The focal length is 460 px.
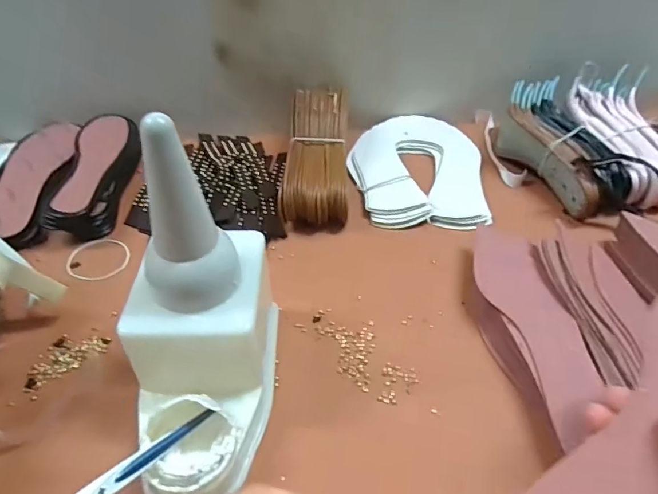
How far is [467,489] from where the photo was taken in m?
0.35

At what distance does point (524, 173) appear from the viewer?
62.7 cm

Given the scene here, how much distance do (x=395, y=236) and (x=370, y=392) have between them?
0.680 ft

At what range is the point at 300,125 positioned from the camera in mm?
613

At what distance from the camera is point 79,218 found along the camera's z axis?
21.22 inches

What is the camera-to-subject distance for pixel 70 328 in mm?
446

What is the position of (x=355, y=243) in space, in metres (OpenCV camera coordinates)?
(0.033, -0.005, 0.554)

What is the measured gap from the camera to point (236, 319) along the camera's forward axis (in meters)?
0.35

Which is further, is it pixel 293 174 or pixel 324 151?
pixel 324 151

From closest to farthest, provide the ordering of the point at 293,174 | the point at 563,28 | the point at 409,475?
1. the point at 409,475
2. the point at 293,174
3. the point at 563,28

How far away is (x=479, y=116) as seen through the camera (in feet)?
2.45

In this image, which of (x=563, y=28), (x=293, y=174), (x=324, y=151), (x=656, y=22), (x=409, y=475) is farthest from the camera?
(x=563, y=28)

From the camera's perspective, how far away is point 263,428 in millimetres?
381

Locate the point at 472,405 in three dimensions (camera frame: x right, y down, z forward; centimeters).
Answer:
(12.5, 13.8, 39.8)

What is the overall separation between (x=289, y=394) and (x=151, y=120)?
25.7 centimetres

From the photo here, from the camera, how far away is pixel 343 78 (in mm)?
683

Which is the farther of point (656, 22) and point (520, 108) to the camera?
point (656, 22)

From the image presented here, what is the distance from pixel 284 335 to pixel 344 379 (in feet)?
0.25

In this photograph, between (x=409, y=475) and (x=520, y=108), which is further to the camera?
(x=520, y=108)

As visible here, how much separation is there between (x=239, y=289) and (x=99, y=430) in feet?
0.57

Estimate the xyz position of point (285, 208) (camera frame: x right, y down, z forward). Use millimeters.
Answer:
(-51, -44, 535)

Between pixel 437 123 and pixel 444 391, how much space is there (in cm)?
44.6

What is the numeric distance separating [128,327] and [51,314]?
17.6cm
